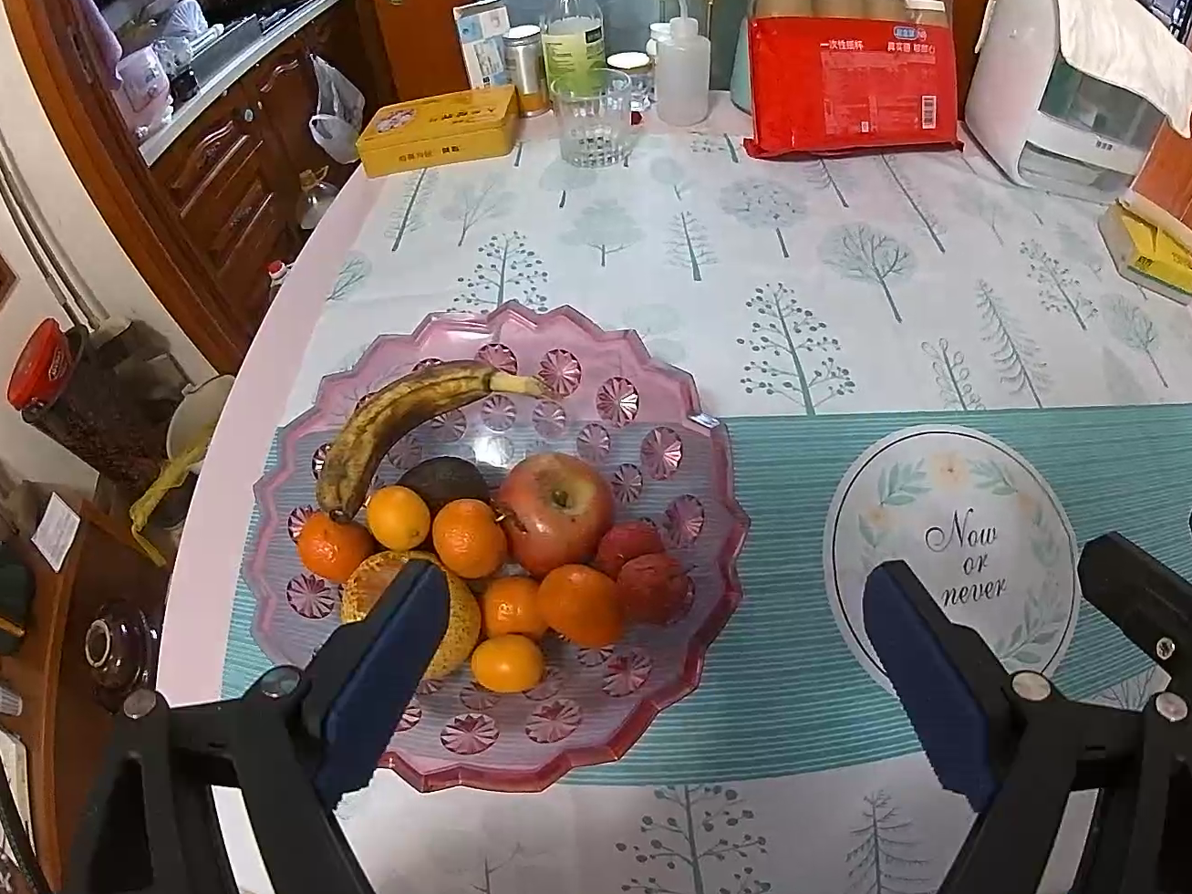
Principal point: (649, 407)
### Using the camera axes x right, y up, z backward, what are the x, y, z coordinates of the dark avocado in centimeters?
(-11.3, -3.7, -29.3)

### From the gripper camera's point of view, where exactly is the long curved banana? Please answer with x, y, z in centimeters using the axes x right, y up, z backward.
(-14.1, -0.2, -30.6)

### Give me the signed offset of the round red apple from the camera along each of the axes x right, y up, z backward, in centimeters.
(-4.6, -5.0, -27.8)

